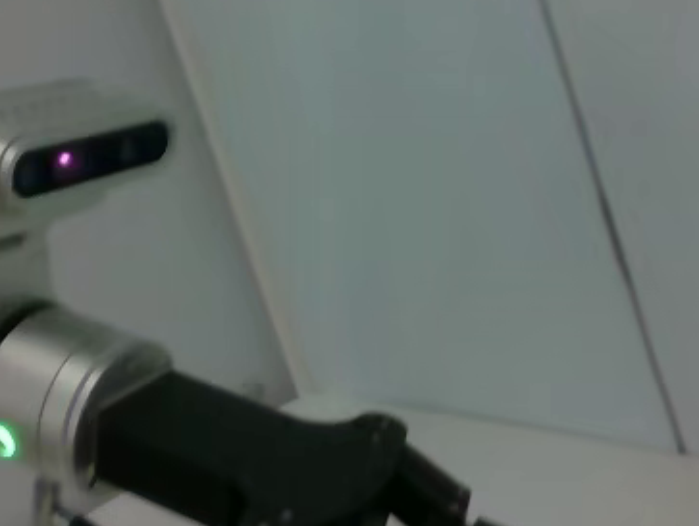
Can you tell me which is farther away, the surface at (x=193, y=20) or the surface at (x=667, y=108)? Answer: surface at (x=193, y=20)
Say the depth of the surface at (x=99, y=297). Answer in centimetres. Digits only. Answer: 91.4
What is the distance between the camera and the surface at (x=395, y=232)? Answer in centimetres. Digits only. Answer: 81.6
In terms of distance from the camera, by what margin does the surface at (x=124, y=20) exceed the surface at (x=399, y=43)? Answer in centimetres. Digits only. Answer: 18.3
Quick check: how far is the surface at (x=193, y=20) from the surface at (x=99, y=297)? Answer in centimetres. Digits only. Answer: 23.1
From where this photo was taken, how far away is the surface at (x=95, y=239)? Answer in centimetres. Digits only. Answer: 91.3
